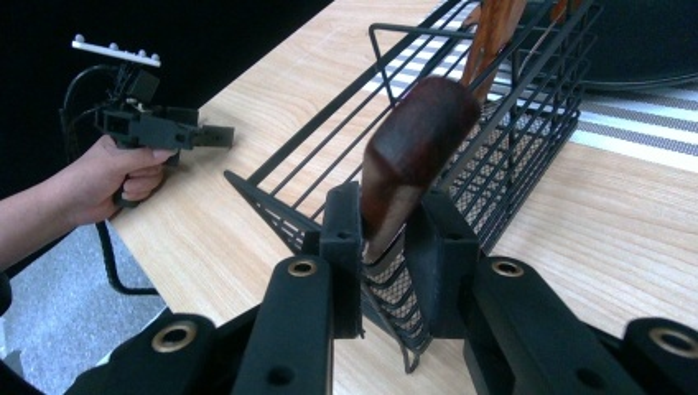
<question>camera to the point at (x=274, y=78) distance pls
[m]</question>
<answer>Approx. 0.505 meters</answer>
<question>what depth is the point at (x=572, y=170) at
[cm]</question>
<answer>Approx. 26.3 centimeters</answer>
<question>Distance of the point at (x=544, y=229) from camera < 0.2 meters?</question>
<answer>No</answer>
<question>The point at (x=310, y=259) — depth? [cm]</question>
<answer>Approx. 7.5 centimeters</answer>
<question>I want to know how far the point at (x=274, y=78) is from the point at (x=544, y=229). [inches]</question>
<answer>Approx. 15.9 inches</answer>
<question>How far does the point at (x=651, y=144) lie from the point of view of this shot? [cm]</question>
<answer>Approx. 25.6 centimeters</answer>
